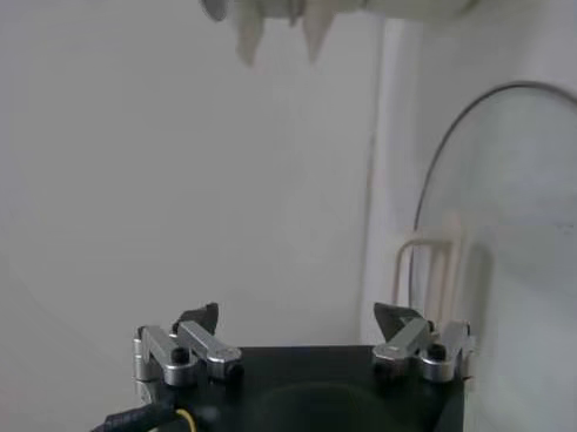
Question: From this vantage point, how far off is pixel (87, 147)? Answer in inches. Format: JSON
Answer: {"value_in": 26.0}

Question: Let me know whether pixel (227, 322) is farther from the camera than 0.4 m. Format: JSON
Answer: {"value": true}

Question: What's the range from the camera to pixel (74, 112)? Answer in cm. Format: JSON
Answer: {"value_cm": 65.0}

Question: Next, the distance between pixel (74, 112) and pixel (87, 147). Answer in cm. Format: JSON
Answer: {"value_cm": 6.2}

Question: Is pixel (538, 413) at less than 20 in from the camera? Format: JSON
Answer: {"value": true}

